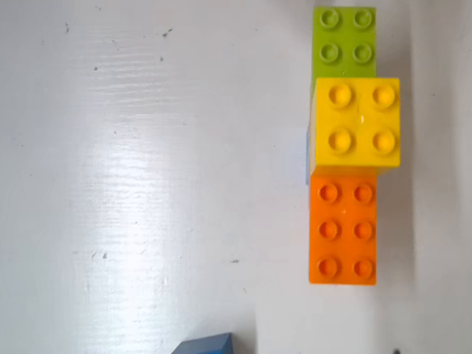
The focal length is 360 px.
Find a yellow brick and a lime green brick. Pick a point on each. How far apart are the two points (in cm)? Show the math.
Yellow brick: at (354, 105), depth: about 13.5 cm
Lime green brick: at (344, 50), depth: about 17.9 cm
Offset across the image: about 3.5 cm
Depth offset = 17.9 - 13.5 = 4.4 cm
Distance = sqrt(offset across the image^2 + depth offset^2) = sqrt(3.5^2 + 4.4^2) = 5.6 cm
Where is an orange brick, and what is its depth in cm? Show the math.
Pixel: (344, 196)
Opposite edges: (310, 229), (375, 230)
Span in the image = sqrt((375 - 310)^2 + (230 - 229)^2) = 65 px
True span: about 3.1 cm
Distance from the camera = focal length * true span / span in the image = 360 * 3.1 / 65 = 17.2 cm
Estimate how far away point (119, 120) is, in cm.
23.2
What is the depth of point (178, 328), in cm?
22.4
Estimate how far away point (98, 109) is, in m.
0.23
